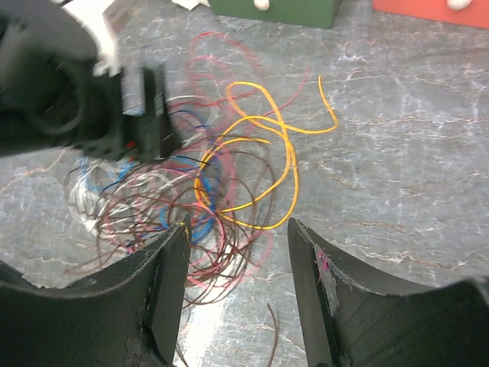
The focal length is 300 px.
**Question:** How far to the left or right of where the gripper is pointing is the green tray at (309, 13), in inches?
**Answer:** 3.5 inches right

**Question:** From the wrist camera, does the orange tray at (474, 15) show up left or right of the gripper?
**Answer:** Right

**Question:** Along the gripper's pointing direction, would the orange tray at (474, 15) lie beyond a 7 inches advance?
**Answer:** Yep

**Question:** What's the along-axis gap between the gripper tips and the green tray at (309, 13), in inches?
**Answer:** Approx. 13.1 inches

